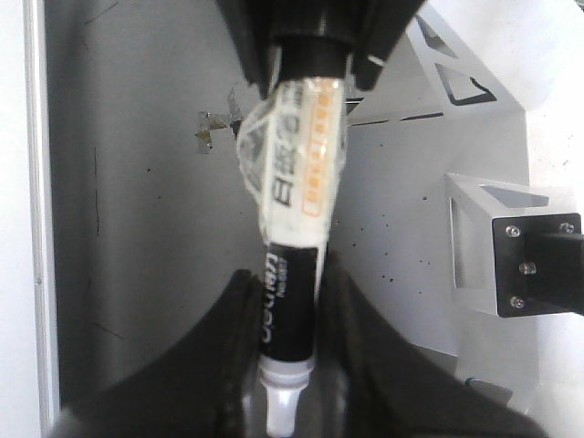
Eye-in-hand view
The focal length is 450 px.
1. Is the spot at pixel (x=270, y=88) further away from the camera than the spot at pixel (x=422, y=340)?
no
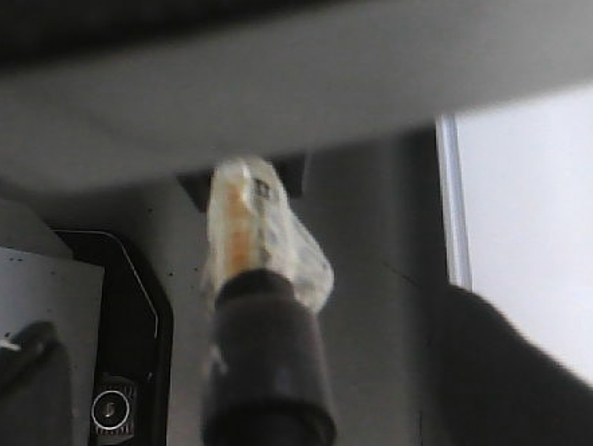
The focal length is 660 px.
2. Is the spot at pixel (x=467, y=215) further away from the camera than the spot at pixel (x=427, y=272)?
no
